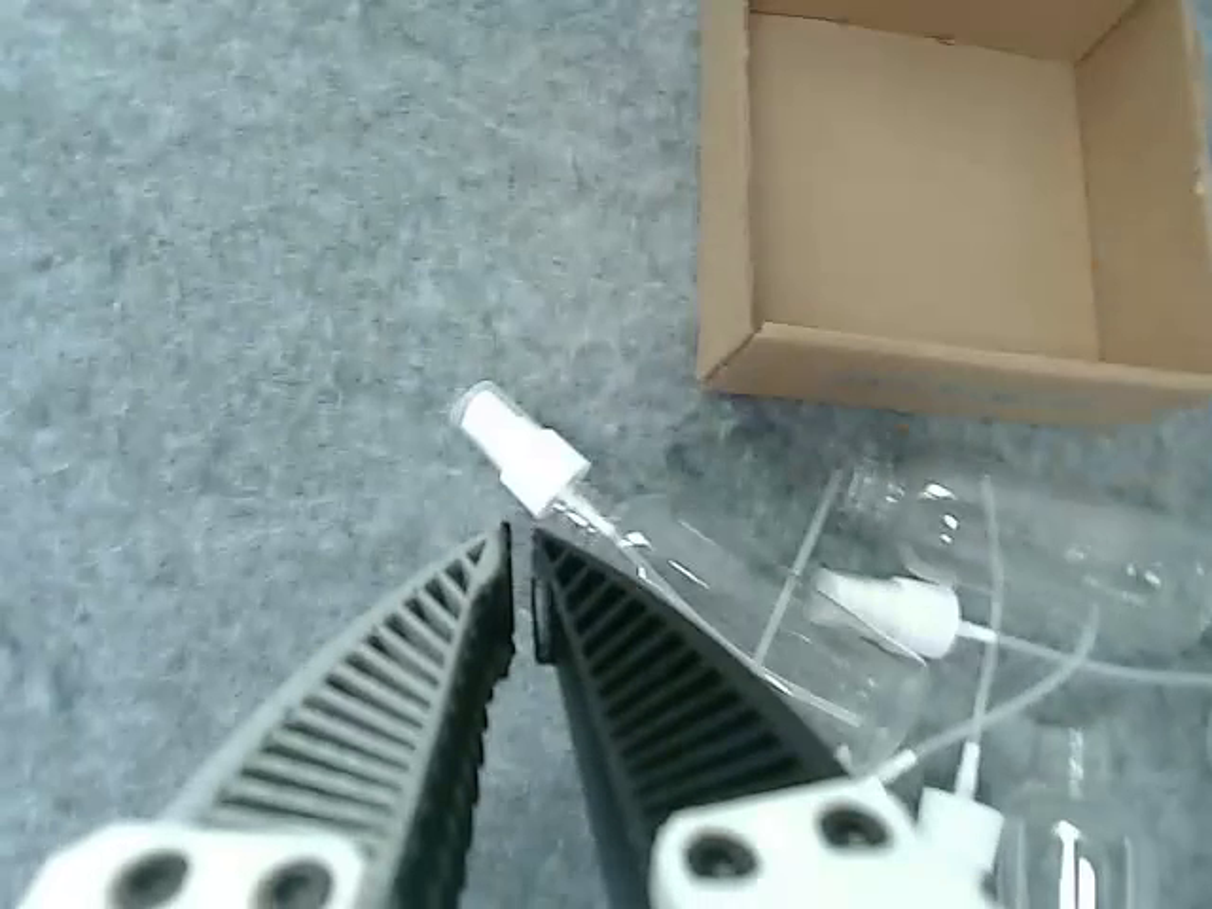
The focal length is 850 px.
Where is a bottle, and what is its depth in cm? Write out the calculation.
Location: (1074, 550)
Endpoints: (1006, 629), (1044, 488)
Apparent span = √((1044 − 1006)² + (629 − 488)²) = 146 px
Actual span ≈ 4.8 cm
Depth = focal length × actual span ÷ apparent span = 850 × 4.8 ÷ 146 = 27.9 cm
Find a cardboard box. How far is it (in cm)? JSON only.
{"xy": [953, 216], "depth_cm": 30.2}
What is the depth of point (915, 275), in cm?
29.5
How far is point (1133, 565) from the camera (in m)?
0.279
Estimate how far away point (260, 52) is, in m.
0.271
